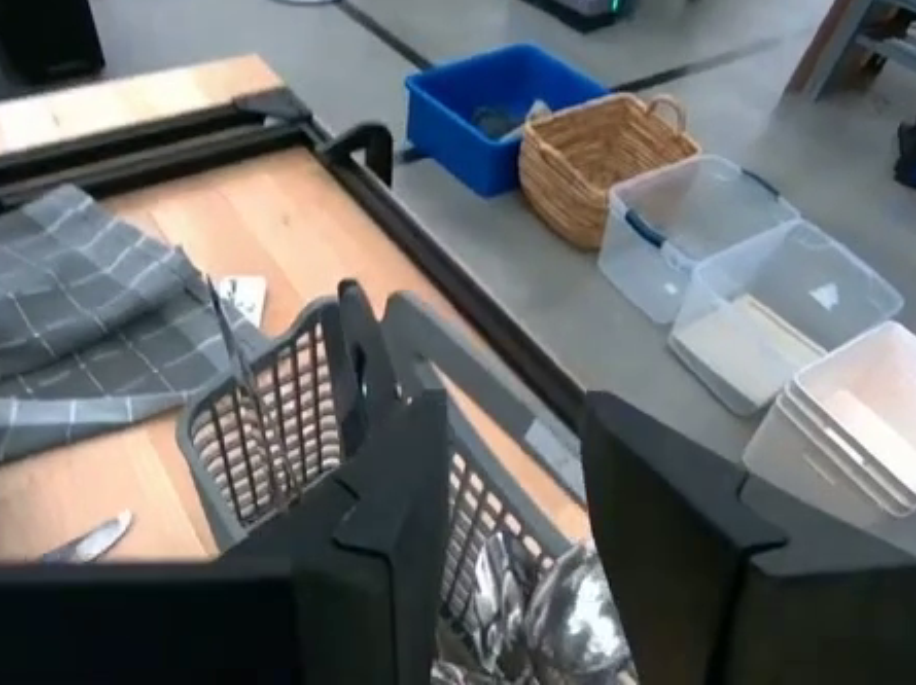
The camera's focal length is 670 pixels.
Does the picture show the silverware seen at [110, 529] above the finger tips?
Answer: No.
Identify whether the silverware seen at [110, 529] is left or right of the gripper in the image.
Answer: In this image, the silverware seen at [110, 529] sits on the gripper's left.
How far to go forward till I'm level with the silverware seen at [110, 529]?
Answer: Ignoring sideways offset, the silverware seen at [110, 529] is ahead of the fingertips along the approach axis by 221 millimeters.
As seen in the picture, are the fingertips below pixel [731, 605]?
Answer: No.
